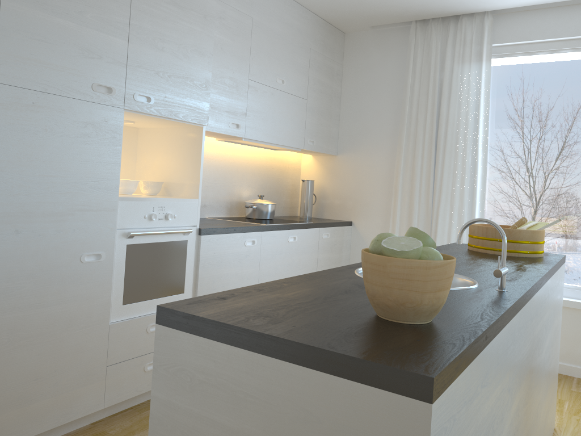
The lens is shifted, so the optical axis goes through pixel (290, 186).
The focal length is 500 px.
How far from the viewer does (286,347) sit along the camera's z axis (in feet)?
2.94

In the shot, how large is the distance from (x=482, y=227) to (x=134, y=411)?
2057mm

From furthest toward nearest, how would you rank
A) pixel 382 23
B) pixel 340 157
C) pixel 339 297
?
pixel 340 157 → pixel 382 23 → pixel 339 297

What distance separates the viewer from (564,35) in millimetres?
3728

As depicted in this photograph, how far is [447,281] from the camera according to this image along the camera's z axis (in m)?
1.05

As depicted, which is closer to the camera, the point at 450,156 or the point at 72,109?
the point at 72,109

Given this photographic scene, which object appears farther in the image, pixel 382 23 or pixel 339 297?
pixel 382 23

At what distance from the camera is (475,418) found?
101 centimetres

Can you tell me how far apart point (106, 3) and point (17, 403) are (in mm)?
1776

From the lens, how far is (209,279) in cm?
301

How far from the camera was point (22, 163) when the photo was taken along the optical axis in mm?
2029

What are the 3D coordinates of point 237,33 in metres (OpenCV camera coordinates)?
(-0.36, -1.04, 3.41)

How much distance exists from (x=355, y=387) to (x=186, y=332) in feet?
1.26

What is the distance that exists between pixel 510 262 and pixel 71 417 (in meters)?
2.10

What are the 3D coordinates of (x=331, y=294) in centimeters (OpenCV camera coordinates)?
(11, 28, 130)

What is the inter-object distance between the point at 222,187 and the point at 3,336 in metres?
2.14

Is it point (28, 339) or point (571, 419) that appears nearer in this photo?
point (28, 339)

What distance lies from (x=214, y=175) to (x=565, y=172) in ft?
8.70

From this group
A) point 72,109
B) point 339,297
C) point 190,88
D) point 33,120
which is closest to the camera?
point 339,297

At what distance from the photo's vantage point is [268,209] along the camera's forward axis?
4.01 m

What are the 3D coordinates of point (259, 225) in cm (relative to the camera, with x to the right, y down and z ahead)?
(-21, 27, 342)

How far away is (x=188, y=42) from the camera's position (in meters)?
2.76

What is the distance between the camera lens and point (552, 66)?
3844 millimetres
